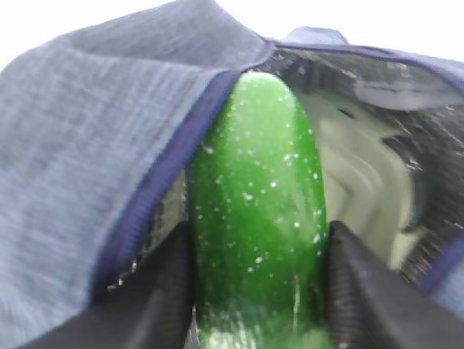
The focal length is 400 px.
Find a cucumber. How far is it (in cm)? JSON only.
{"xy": [256, 229], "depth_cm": 9.7}
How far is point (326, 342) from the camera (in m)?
0.10
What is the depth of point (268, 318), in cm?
9.9
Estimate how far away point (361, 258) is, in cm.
9.4
